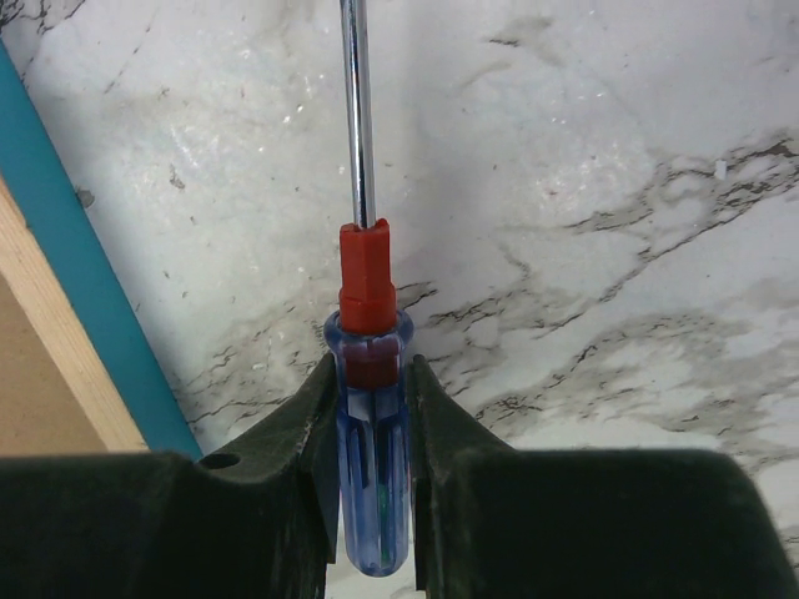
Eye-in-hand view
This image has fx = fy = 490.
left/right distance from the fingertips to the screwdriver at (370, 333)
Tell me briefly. Should be 0.2 cm to the left.
